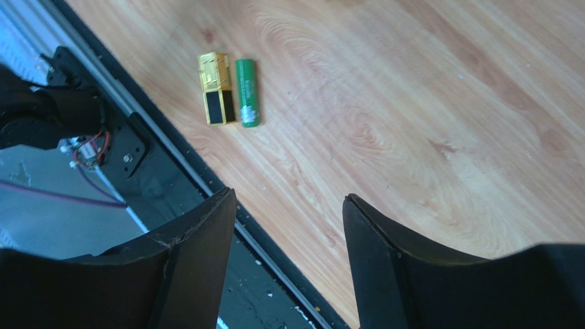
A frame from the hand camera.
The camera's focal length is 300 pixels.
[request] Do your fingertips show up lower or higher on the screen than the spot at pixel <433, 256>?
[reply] Higher
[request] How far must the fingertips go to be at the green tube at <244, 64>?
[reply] About 7.5 inches
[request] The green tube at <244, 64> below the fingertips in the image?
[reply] No
